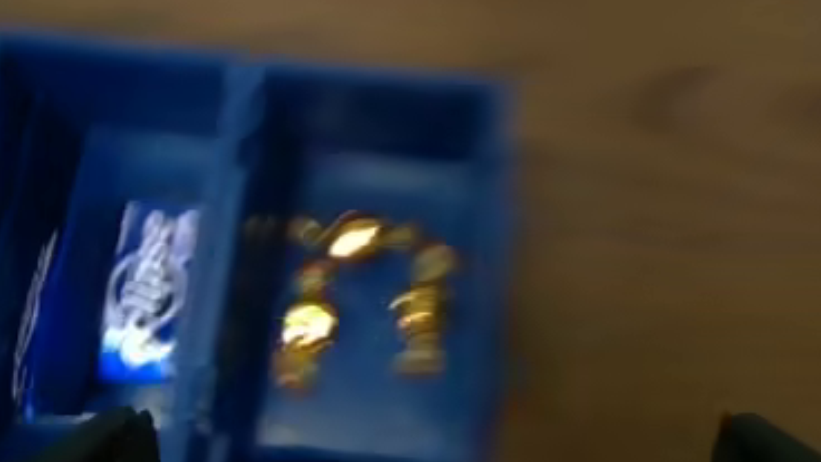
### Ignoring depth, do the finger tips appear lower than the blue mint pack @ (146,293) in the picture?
Yes.

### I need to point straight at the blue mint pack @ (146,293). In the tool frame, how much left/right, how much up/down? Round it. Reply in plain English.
Aligning the claw with the blue mint pack @ (146,293) in the end effector's frame takes 12 cm to the left and 10 cm down.

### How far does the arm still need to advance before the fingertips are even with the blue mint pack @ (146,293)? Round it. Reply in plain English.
The remaining forward travel before the fingers are even with the blue mint pack @ (146,293) is 17 cm.

